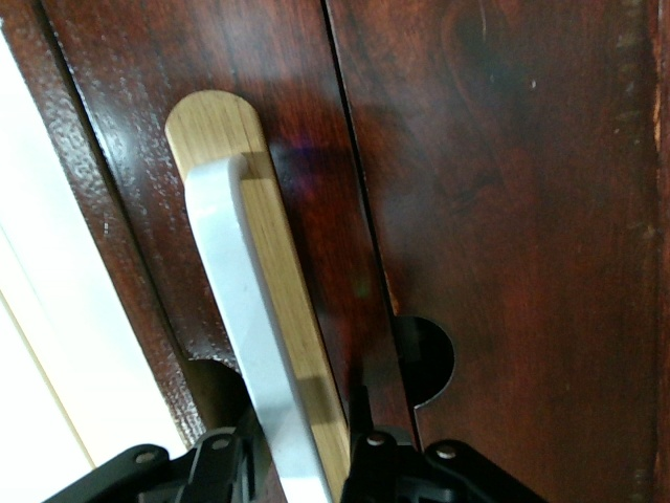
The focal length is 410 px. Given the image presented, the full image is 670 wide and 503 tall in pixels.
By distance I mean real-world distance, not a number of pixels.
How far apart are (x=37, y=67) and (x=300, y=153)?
83 millimetres

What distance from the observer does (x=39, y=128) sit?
129 mm

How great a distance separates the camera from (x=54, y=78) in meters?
0.124

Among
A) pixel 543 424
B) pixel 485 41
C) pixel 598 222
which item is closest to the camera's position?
pixel 485 41

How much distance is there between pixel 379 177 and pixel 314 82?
36 mm

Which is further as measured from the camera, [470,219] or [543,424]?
[543,424]

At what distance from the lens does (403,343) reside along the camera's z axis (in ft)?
0.514

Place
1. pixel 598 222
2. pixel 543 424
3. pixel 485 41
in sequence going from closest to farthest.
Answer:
pixel 485 41, pixel 598 222, pixel 543 424

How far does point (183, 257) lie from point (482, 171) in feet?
0.353

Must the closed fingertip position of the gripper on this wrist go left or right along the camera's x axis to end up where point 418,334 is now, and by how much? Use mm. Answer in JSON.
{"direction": "right", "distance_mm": 43}

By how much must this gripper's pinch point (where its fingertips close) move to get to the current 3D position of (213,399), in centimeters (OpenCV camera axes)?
(-3.9, 0.6, 0.2)

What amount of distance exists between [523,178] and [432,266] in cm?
4.3

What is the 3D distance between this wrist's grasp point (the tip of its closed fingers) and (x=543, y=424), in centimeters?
10.1

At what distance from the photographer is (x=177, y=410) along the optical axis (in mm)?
164

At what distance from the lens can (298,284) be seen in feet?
0.453

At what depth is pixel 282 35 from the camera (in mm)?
121

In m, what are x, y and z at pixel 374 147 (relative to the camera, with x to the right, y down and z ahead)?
(0.012, -0.036, 0.133)

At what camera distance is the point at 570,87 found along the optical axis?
12.8 cm

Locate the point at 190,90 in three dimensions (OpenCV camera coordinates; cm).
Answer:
(-4.6, -5.2, 12.6)

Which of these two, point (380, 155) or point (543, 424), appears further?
point (543, 424)

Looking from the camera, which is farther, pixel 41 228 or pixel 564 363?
pixel 564 363

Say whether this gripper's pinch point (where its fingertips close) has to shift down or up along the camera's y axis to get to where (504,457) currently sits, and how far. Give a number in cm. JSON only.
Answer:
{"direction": "down", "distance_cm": 3.5}

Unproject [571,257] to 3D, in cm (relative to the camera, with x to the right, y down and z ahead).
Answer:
(8.5, 0.0, 14.7)

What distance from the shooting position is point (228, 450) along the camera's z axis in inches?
4.31

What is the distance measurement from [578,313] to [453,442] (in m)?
0.081

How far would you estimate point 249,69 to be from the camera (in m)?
0.125

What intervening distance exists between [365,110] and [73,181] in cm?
10.0
